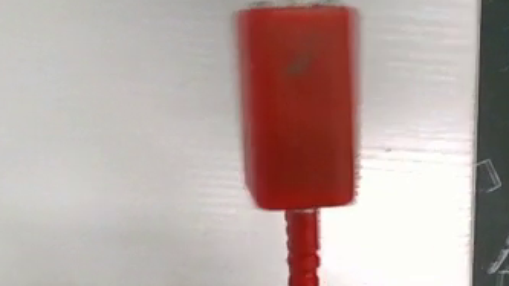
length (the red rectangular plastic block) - 0.03 m
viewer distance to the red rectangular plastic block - 0.09 m
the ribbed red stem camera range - 0.10 m
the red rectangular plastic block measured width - 0.02 m
